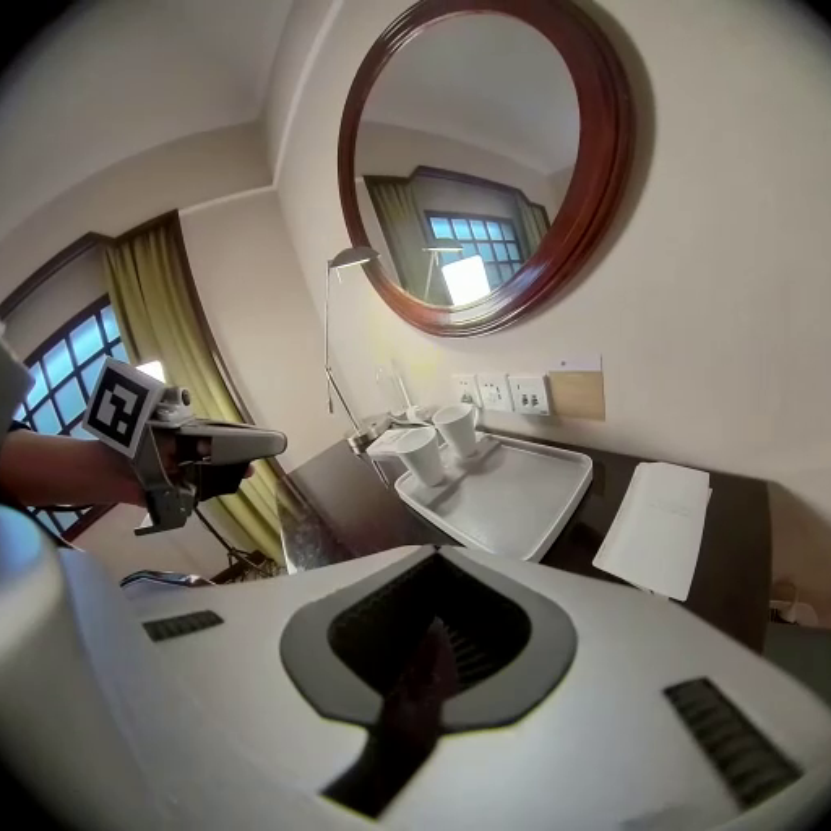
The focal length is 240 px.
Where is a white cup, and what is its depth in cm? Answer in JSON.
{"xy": [424, 452], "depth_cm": 43.0}
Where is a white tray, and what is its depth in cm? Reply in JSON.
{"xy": [507, 500], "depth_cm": 37.0}
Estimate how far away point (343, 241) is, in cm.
74.3
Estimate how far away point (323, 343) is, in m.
1.327
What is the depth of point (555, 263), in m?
0.305
